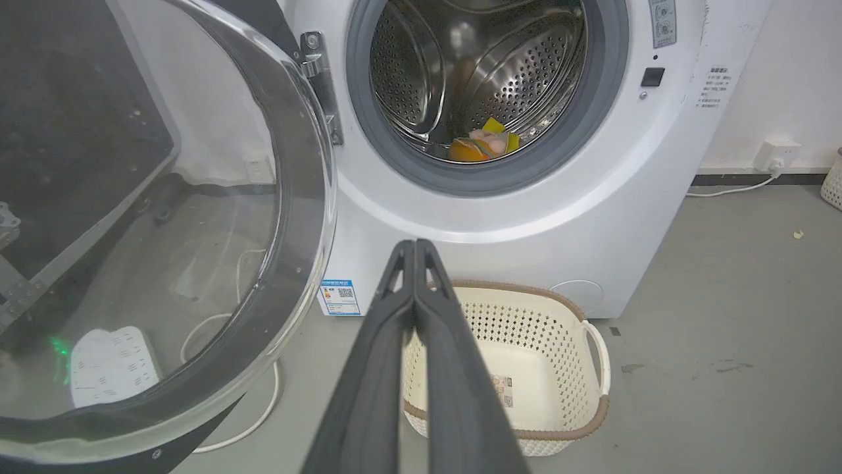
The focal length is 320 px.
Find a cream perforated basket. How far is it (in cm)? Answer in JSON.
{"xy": [530, 326], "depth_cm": 60.3}
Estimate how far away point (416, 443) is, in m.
0.503
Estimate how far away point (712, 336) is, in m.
0.635
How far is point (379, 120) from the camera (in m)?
0.443
